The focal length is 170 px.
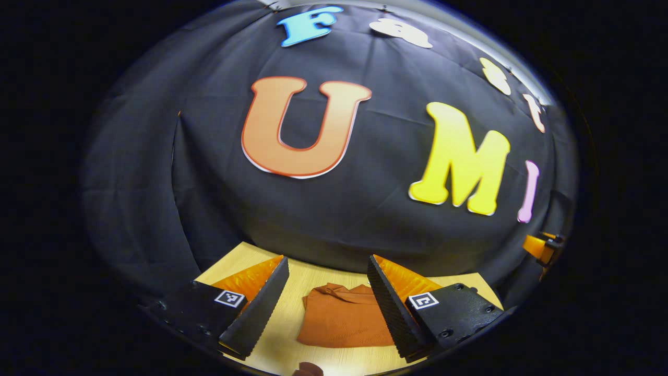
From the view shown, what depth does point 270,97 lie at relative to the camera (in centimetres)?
35.8

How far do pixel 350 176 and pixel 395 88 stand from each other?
296 mm

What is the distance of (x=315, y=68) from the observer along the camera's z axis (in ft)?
1.113

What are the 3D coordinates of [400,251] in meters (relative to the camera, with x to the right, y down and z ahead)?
(0.196, 0.198, 0.427)

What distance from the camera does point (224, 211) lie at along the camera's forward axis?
0.459 m

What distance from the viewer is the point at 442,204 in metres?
0.377

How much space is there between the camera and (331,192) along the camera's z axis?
39.6 centimetres

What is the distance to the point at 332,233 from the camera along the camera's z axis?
1.406ft

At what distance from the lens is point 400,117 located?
348 mm

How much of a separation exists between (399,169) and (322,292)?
1.328 feet

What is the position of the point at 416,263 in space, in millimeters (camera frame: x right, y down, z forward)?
(272, 264, 447)

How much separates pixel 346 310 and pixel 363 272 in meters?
0.202

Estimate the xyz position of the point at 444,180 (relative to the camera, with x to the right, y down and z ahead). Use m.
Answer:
(0.288, -0.033, 0.361)

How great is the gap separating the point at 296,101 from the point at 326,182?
24.9cm

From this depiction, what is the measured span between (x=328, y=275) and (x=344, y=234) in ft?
0.611

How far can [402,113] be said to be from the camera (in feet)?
1.134

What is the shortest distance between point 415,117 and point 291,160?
0.334m

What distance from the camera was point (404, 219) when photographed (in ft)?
1.298
